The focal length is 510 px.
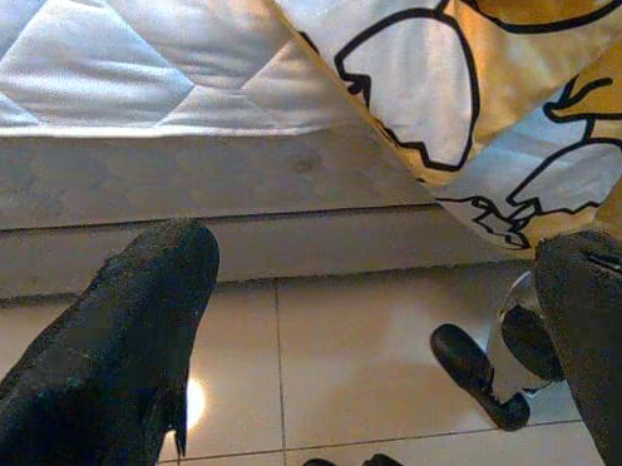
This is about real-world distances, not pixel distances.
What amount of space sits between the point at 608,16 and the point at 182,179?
1.279 ft

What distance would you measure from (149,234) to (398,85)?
0.291 m

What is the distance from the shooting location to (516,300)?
56.2 centimetres

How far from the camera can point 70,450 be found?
0.200ft

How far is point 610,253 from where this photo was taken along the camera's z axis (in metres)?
0.085

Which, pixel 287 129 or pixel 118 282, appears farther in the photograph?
pixel 287 129

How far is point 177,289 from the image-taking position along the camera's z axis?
8.3cm

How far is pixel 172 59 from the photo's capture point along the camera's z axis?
0.383 m

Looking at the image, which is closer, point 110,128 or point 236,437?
point 110,128

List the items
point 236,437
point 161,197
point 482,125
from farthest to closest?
point 236,437 → point 161,197 → point 482,125

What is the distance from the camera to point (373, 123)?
375mm

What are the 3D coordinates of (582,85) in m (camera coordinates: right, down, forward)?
(0.213, -0.115, 0.381)

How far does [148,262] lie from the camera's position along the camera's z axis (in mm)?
80

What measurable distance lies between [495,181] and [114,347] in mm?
409

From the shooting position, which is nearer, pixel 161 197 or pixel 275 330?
pixel 161 197

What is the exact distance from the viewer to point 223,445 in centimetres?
76.2

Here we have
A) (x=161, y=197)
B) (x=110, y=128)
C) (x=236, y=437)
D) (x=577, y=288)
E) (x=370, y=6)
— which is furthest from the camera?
(x=236, y=437)

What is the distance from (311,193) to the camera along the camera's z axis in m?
0.564

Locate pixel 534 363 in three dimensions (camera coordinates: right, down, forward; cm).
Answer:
(24.8, 14.5, 55.6)

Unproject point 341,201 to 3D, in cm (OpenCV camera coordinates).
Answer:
(3.7, -3.7, 58.8)

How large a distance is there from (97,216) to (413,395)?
1.730ft

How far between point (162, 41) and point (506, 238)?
370 mm

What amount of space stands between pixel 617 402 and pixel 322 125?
38.4 cm
